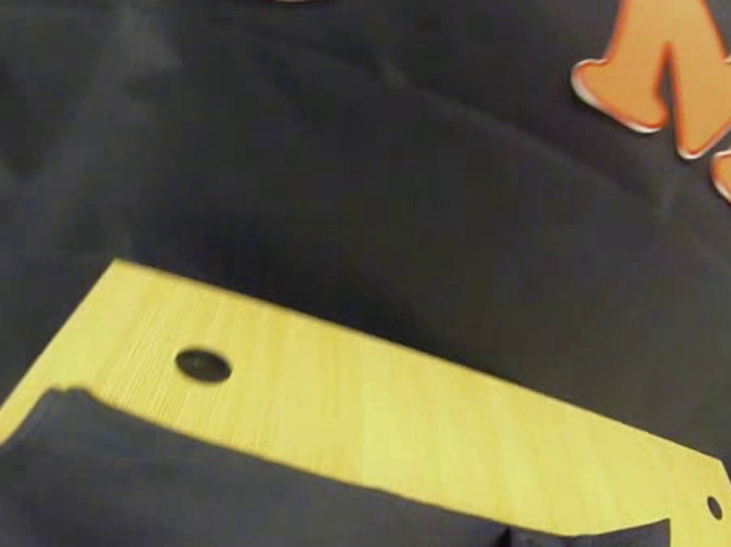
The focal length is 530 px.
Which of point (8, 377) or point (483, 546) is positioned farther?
point (8, 377)

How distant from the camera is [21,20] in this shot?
475mm

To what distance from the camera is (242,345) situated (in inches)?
19.63

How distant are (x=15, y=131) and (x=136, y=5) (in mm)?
247

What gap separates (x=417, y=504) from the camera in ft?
1.262

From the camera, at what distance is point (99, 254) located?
24.64 inches

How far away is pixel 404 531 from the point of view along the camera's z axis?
353 mm

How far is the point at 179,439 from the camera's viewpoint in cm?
34.3

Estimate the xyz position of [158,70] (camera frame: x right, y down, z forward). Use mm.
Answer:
(-214, -281, 540)

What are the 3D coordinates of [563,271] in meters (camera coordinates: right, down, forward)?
(0.259, -0.013, 0.634)

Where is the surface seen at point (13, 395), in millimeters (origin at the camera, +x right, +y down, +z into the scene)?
(-252, 100, 303)

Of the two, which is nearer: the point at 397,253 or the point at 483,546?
the point at 483,546

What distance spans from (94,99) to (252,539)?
569 millimetres

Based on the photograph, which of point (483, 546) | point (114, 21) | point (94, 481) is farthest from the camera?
point (114, 21)

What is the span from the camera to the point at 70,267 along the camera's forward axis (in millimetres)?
626

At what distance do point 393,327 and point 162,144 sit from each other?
0.382 metres

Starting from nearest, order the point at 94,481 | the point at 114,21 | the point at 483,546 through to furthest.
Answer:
the point at 94,481 → the point at 483,546 → the point at 114,21

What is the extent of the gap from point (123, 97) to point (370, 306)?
1.370 feet

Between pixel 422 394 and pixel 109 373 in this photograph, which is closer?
pixel 109 373

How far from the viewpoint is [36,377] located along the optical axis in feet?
1.086

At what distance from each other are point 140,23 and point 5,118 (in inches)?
8.92

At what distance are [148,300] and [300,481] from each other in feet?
0.901

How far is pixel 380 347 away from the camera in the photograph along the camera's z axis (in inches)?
23.87
